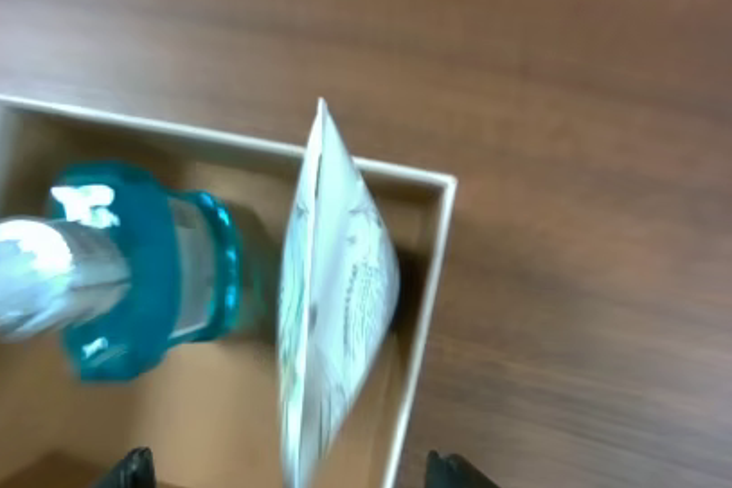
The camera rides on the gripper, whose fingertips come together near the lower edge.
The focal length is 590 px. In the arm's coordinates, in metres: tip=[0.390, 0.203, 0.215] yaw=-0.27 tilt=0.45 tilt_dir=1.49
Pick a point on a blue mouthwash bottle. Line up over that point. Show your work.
Blue mouthwash bottle: at (141, 272)
Spot straight below the gripper: (343, 332)
Gap right in the image ~ -0.062 m
Gap up in the image ~ 0.033 m
Image right, in the arm's axes = (cos(yaw), sin(yaw)) = (cos(-0.27), sin(-0.27)) = (0.964, -0.267)
Image up, in the arm's axes = (-sin(yaw), cos(yaw)) = (0.267, 0.964)
Move = gap right * image right + gap up * image up = -0.062 * (0.964, -0.267) + 0.033 * (0.267, 0.964) = (-0.051, 0.048) m
Goal = tip + move = (0.390, 0.203) + (-0.051, 0.048) = (0.339, 0.251) m
Distance to move = sqrt((-0.051)**2 + 0.048**2) = 0.070 m
Already lined up (within 0.02 m)? 0.070 >= 0.02, so no
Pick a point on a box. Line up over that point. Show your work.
Box: at (29, 429)
Spot straight below the gripper: (343, 332)
Gap right in the image ~ -0.167 m
Gap up in the image ~ -0.053 m
Image right, in the arm's axes = (cos(yaw), sin(yaw)) = (cos(-0.27), sin(-0.27)) = (0.964, -0.267)
Image up, in the arm's axes = (-sin(yaw), cos(yaw)) = (0.267, 0.964)
Move = gap right * image right + gap up * image up = -0.167 * (0.964, -0.267) + (-0.053) * (0.267, 0.964) = (-0.175, -0.007) m
Goal = tip + move = (0.390, 0.203) + (-0.175, -0.007) = (0.215, 0.196) m
Distance to move = sqrt((-0.175)**2 + (-0.007)**2) = 0.175 m
Already lined up (within 0.02 m)? 0.175 >= 0.02, so no
